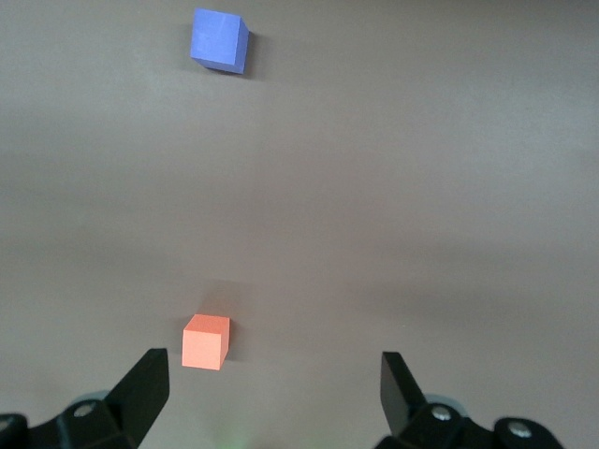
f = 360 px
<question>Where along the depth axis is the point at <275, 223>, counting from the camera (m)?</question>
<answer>0.576 metres</answer>
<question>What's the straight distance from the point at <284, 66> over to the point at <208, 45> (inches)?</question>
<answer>4.4 inches</answer>
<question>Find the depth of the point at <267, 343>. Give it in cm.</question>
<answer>62.2 centimetres</answer>
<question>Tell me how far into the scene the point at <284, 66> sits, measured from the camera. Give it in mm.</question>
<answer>525 millimetres</answer>
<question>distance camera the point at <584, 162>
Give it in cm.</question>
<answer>54.1 centimetres</answer>
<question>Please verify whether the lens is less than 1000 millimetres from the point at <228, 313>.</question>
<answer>yes</answer>
